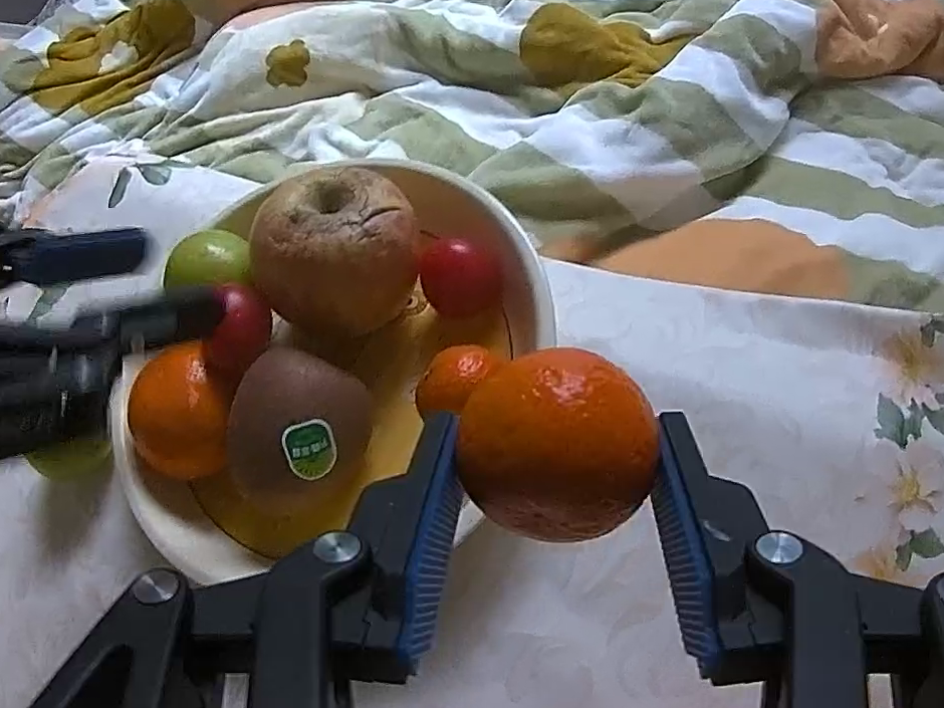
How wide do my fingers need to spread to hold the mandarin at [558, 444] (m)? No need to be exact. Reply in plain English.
0.04 m
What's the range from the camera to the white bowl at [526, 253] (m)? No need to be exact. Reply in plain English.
Approximately 0.24 m.
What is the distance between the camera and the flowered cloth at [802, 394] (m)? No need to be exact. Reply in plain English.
Looks like 0.23 m.
